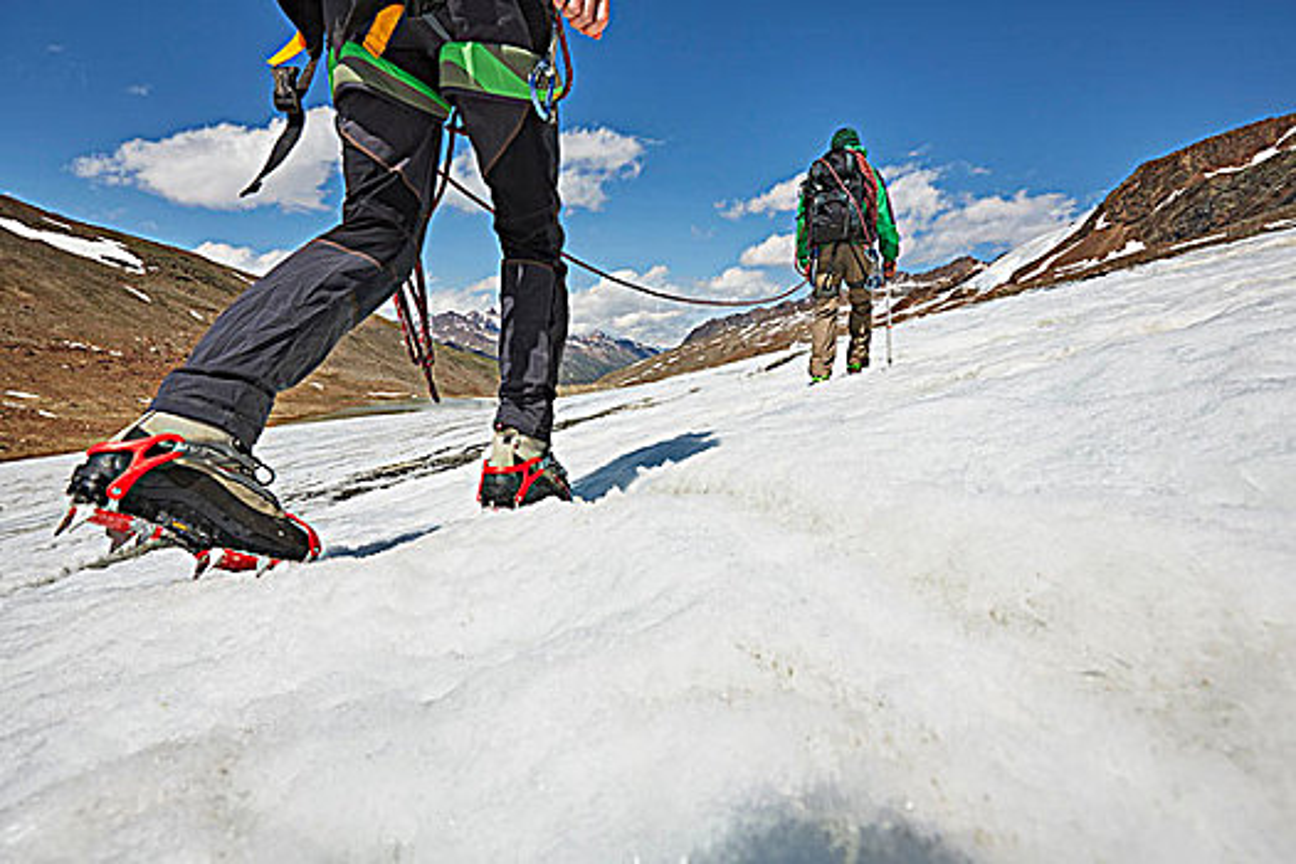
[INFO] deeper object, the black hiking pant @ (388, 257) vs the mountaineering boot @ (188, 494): the black hiking pant
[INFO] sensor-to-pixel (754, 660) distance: 754 mm
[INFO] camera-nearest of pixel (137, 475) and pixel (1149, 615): pixel (1149, 615)
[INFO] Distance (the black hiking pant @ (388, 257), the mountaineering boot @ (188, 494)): 379 mm
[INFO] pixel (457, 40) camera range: 1015 mm
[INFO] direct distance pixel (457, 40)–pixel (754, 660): 856 mm
